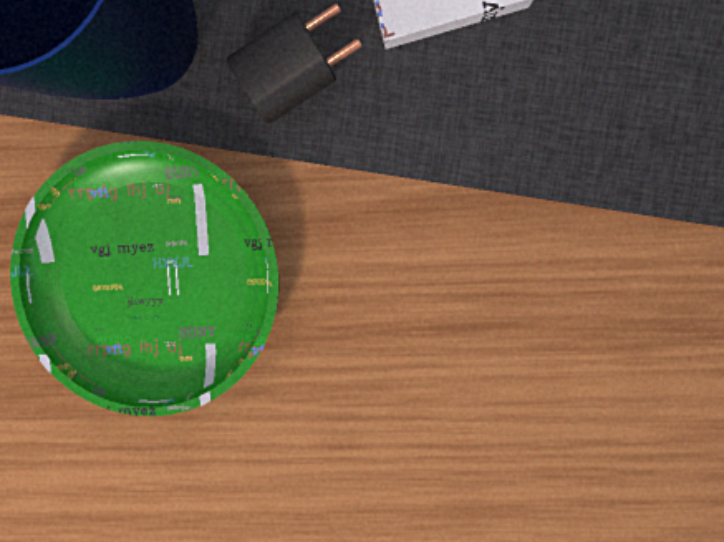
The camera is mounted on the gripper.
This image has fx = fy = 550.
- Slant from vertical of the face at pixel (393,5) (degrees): 90
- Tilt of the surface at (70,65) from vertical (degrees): 2
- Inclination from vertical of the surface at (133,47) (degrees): 5
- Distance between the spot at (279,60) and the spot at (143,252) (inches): 5
